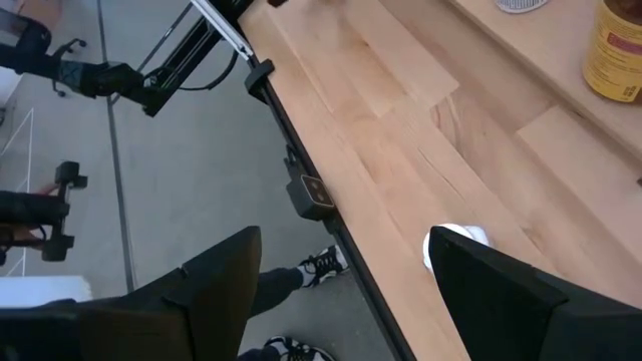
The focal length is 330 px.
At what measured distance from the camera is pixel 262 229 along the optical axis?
1.60 meters

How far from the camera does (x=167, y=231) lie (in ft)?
6.69

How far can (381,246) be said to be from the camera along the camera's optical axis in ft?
1.18

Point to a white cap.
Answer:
(450, 228)

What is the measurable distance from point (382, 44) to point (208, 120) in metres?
1.85

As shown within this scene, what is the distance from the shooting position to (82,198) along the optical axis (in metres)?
2.84

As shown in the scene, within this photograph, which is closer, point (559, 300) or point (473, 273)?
point (559, 300)

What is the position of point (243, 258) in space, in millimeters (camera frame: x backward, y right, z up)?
(-86, -20, -19)

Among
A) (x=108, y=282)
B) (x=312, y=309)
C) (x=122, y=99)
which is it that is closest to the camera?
(x=312, y=309)

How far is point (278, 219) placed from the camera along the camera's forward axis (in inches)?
61.51

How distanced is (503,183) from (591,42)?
0.431 ft

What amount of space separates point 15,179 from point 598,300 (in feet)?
17.78

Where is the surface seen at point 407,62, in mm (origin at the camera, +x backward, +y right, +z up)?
(-393, 107, 147)

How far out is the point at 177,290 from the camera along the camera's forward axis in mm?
64

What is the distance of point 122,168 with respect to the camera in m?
2.56

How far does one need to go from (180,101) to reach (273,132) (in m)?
1.00

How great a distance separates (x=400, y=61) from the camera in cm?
39.9
